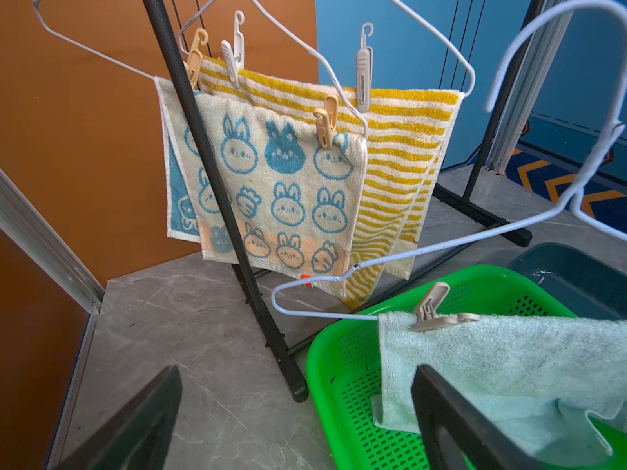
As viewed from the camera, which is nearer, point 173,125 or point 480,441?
point 480,441

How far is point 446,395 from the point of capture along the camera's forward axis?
0.273 feet

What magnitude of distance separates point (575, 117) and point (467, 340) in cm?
74.7

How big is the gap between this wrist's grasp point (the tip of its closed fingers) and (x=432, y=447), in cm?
4.7

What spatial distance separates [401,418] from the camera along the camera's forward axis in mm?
336

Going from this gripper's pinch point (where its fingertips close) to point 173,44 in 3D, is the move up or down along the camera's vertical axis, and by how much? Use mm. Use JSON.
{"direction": "up", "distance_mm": 207}

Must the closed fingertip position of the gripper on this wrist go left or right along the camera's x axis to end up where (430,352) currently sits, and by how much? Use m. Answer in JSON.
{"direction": "right", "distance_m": 0.128}

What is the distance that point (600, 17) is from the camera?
603 millimetres

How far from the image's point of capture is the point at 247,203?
36.2 cm

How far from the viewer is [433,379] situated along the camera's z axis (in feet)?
0.30

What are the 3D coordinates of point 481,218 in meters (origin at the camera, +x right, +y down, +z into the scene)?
(0.411, -0.039, 0.671)

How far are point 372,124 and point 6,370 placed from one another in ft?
2.05

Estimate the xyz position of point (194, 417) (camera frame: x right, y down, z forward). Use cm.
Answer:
(-18.8, 26.7, 40.7)

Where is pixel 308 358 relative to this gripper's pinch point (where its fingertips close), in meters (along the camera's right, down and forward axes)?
(-0.003, 0.109, 0.268)

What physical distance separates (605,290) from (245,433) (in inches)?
25.50

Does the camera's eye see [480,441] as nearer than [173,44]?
Yes

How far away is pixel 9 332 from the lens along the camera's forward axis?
0.40 meters

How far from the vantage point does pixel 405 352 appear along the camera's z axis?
29.4 centimetres

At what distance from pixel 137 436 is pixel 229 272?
1.874 ft

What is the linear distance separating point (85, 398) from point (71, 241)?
29.7cm

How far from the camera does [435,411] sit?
0.290ft

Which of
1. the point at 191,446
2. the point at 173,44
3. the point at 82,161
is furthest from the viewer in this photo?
the point at 82,161

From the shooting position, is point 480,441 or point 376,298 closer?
point 480,441

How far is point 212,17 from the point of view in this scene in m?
0.42

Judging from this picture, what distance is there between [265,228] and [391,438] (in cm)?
33.1

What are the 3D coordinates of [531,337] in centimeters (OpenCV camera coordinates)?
(21.0, 9.2, 26.9)

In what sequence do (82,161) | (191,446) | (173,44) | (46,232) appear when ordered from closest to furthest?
(173,44) < (191,446) < (82,161) < (46,232)
